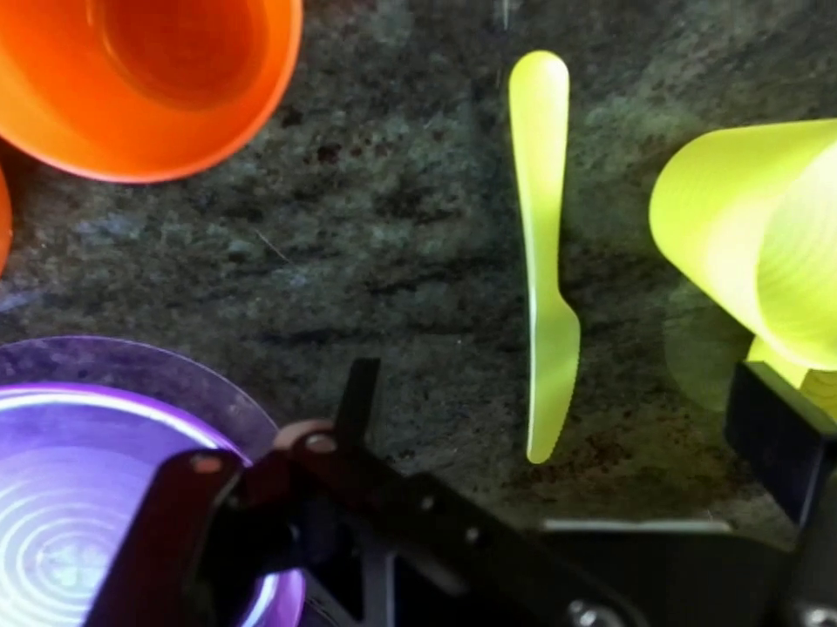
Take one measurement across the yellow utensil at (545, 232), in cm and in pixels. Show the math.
Physical span ≈ 16.6 cm
Endpoints: (537, 51), (555, 444)
Span in the image = √((555 − 537)² + (444 − 51)²) = 393 px
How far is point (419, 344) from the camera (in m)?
0.26
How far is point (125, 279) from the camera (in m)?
0.23
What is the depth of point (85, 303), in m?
0.23
